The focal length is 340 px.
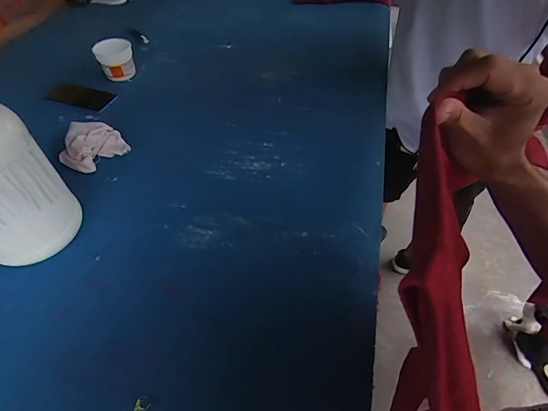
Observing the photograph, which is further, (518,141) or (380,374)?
(380,374)

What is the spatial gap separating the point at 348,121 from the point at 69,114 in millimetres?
659

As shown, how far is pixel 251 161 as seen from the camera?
2.274ft

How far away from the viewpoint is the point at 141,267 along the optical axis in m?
0.535

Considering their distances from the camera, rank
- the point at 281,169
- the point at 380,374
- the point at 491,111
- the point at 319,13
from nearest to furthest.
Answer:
the point at 491,111 → the point at 281,169 → the point at 319,13 → the point at 380,374

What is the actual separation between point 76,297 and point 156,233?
15.1cm

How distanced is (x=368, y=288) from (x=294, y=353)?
156mm

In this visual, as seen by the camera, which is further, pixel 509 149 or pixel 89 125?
pixel 89 125

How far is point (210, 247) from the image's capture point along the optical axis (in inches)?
22.24

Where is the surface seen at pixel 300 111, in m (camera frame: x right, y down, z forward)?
(0.065, -0.227, 0.816)

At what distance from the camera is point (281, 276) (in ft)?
1.732

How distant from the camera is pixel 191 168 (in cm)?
68.8

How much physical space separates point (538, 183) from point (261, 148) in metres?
0.509

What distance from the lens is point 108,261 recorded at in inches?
21.51

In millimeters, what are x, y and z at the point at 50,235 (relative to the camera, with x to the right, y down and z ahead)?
(-341, 45, 511)

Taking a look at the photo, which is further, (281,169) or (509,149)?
(281,169)

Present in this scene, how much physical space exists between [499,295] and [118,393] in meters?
1.512

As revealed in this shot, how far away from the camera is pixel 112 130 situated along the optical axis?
28.18 inches

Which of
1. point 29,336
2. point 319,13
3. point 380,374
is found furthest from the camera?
point 380,374

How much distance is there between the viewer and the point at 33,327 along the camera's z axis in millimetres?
488

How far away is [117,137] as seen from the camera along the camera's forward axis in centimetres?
71.7

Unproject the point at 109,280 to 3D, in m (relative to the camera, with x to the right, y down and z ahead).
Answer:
(-0.256, 0.117, 0.522)

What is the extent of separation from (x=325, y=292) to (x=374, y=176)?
0.286m
